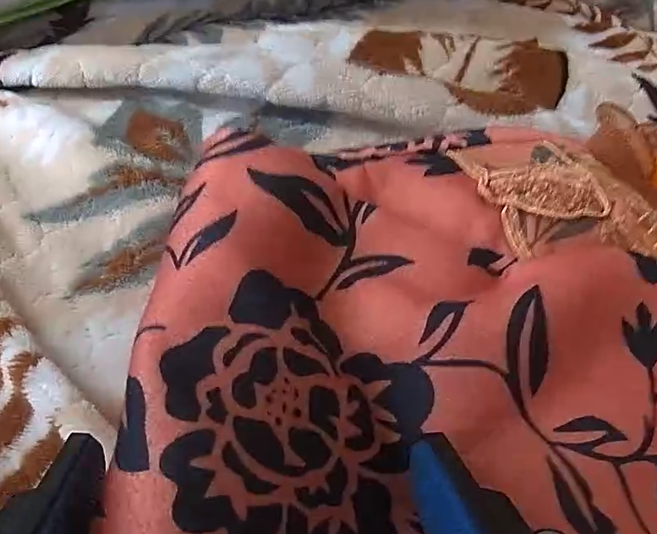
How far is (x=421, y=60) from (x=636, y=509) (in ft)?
0.736

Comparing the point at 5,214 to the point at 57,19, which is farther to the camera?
the point at 57,19

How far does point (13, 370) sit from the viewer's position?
14.1 centimetres

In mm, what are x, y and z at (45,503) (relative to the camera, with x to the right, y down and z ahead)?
(-49, 42, 75)

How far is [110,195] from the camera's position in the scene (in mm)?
197

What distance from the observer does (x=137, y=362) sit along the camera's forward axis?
0.112m

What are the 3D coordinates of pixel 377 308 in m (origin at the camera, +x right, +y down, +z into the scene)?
(0.014, 0.011, 0.144)

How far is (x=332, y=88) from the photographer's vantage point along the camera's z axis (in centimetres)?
22.1

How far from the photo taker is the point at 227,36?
10.55 inches

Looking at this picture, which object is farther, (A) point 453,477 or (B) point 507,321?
(B) point 507,321

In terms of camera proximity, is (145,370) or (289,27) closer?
(145,370)

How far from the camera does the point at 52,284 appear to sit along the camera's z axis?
0.561ft

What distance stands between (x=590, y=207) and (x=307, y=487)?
14.7 cm

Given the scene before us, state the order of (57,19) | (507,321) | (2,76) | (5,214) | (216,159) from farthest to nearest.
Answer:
1. (57,19)
2. (2,76)
3. (5,214)
4. (216,159)
5. (507,321)

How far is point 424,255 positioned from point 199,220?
6.9 centimetres

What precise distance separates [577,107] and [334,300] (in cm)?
18.7

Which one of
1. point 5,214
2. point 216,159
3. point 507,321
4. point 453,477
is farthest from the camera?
point 5,214

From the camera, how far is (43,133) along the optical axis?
0.736 ft

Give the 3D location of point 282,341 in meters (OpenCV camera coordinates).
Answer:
(-0.011, 0.017, 0.121)

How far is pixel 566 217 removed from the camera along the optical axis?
6.88 inches

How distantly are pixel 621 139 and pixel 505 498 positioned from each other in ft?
0.618

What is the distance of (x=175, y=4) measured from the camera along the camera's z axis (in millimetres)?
296

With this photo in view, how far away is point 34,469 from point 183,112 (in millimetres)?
173
